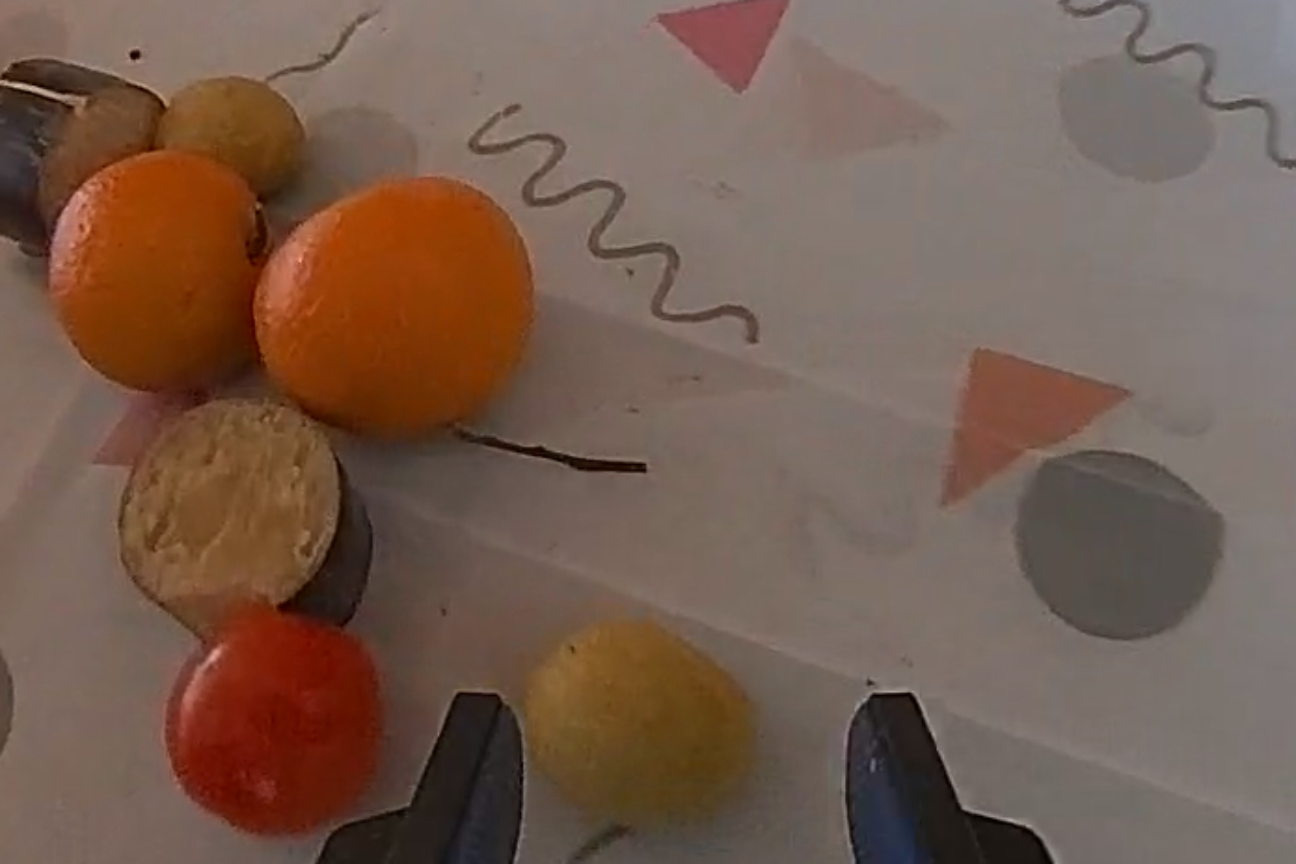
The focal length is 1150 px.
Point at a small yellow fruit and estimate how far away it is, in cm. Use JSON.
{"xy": [637, 719], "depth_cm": 13.4}
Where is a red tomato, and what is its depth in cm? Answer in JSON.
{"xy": [276, 712], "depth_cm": 13.4}
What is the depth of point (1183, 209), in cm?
18.6
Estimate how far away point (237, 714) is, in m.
0.134
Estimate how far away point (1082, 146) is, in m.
0.194
